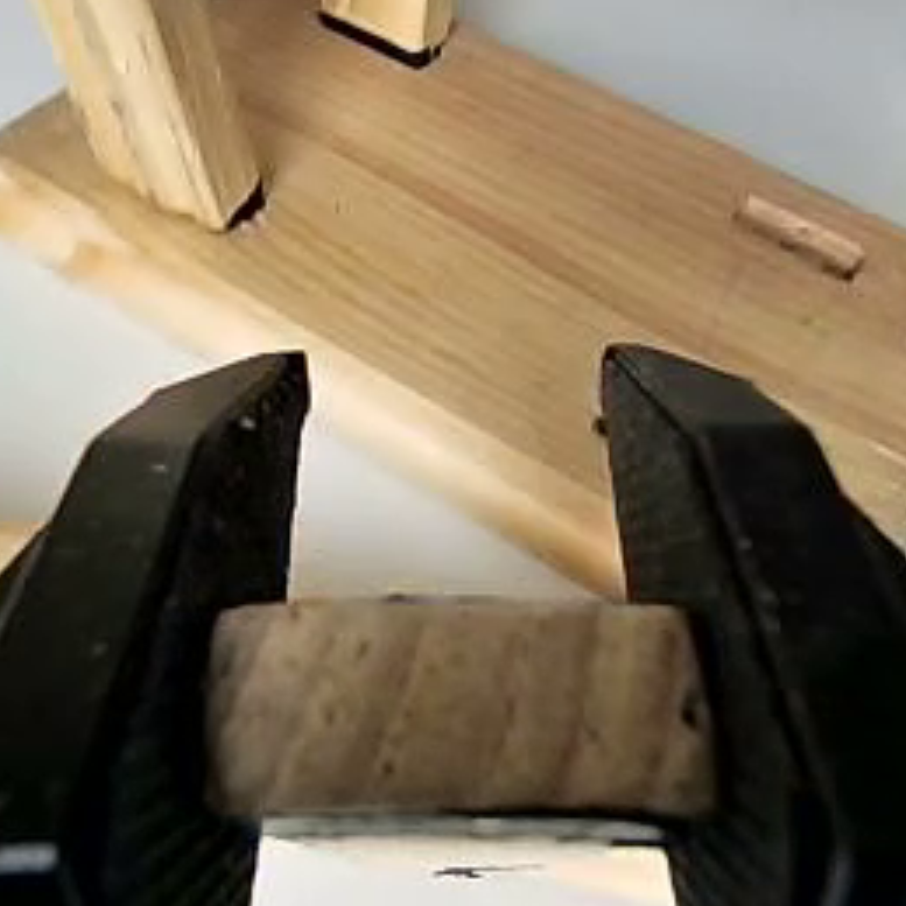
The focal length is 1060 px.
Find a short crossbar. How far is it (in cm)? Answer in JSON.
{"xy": [459, 708], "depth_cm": 6.6}
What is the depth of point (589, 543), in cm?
22.2
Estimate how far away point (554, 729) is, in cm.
6.5
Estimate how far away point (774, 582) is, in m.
0.063
